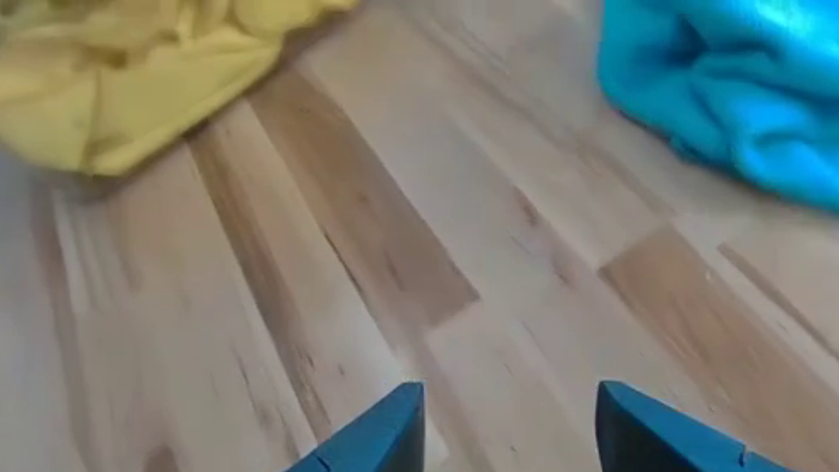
**Question:** For a person standing where the camera is and facing the same way, which hand, right or left, is nearer to the teal-blue microfiber towel at [829, 96]?
(A) left (B) right
**Answer:** B

**Question:** To lose sight of the yellow towel at [102, 74] as quickly as possible by panning, which way should the camera go, right or left?
(A) right (B) left
**Answer:** A

